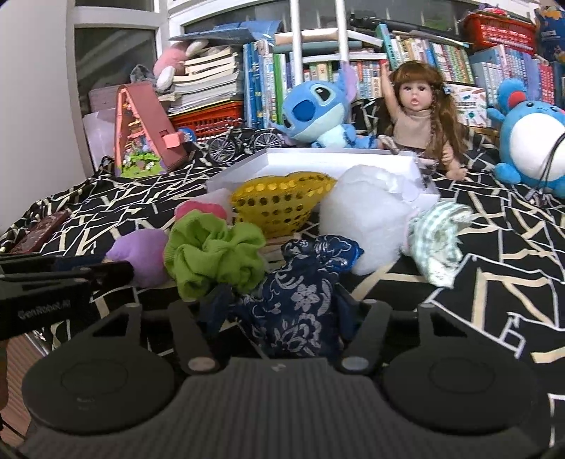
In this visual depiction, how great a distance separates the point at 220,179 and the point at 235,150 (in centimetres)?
25.7

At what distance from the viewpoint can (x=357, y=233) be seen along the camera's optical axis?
18.3 cm

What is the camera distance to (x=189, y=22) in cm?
72.0

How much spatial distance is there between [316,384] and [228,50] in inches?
27.95

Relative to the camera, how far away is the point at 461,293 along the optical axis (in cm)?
16.8

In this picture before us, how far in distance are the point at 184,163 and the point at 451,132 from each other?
62.1 centimetres

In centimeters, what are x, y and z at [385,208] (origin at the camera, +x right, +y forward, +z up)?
(8.1, 18.9, 1.2)

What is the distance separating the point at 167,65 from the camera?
588 mm

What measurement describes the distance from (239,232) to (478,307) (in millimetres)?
197

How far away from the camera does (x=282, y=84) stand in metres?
0.580

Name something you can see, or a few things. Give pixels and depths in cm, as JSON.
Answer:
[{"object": "navy floral pouch", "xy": [300, 300], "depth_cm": 12.3}]

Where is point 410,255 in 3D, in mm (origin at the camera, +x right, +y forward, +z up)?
(109, 198, -25)

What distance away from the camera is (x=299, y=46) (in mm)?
507

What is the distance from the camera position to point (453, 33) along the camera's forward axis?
54.6cm

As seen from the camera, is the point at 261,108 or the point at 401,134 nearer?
the point at 401,134

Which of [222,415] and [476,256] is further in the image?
[476,256]

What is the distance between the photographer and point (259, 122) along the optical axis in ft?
2.035

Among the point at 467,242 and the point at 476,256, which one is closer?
the point at 476,256
